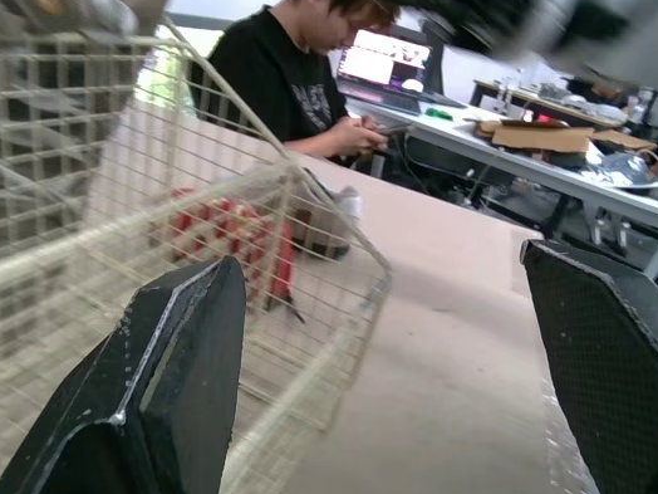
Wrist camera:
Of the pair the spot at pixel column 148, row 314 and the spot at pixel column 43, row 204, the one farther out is the spot at pixel column 43, row 204.
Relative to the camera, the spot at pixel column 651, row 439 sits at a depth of six centimetres.
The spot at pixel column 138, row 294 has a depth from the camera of seven centimetres.
